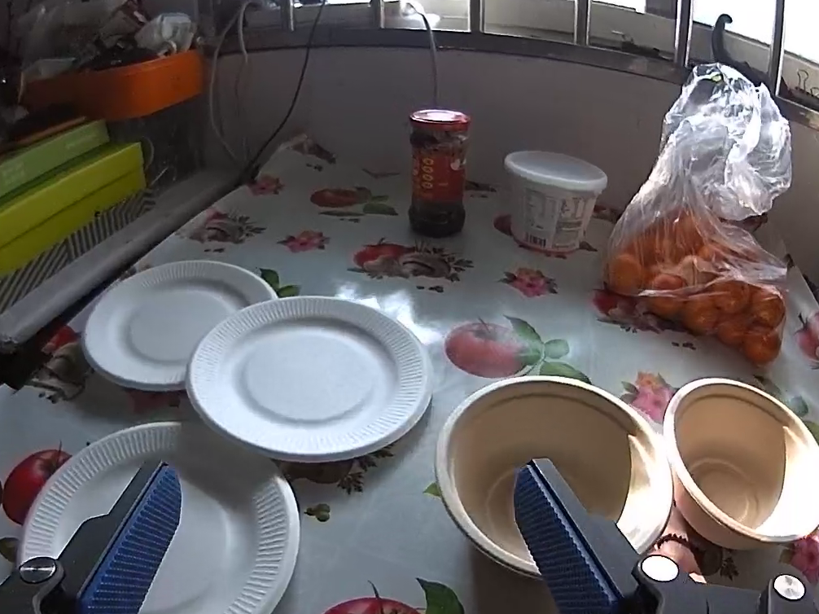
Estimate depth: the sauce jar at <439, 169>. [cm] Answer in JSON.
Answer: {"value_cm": 50.8}
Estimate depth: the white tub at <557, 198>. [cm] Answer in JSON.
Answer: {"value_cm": 47.5}
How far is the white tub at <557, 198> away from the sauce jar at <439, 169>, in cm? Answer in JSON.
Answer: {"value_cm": 12.9}
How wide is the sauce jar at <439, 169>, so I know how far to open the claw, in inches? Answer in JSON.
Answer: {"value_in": 2.3}
